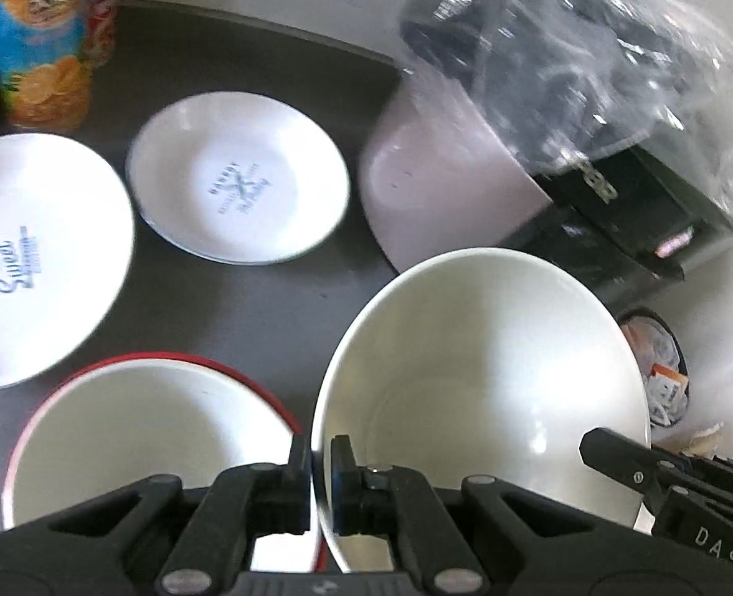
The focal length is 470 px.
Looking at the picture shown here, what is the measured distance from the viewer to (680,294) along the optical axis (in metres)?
0.850

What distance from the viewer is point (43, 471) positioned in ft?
0.568

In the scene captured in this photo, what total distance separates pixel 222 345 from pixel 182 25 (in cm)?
33.7

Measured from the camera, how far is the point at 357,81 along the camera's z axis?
1.534ft

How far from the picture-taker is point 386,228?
1.179 feet

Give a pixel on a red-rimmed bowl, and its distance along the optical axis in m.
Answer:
[141,419], 0.223 m

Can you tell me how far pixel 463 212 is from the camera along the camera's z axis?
0.294m

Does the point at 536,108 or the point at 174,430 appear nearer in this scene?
the point at 536,108

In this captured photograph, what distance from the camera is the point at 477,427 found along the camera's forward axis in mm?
209

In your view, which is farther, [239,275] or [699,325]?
[699,325]

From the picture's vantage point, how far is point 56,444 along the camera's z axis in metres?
0.182

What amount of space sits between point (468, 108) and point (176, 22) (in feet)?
1.115

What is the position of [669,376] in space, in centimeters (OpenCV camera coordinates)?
(54.8, 12.7, 69.3)

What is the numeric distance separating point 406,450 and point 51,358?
219 mm

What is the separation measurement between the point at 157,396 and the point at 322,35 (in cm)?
40.3

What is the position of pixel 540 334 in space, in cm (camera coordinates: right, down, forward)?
(7.7, 1.5, 19.3)

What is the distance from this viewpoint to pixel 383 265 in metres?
0.403

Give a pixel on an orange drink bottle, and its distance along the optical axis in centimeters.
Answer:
(38,45), 22.7 centimeters

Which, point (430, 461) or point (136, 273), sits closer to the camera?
point (430, 461)
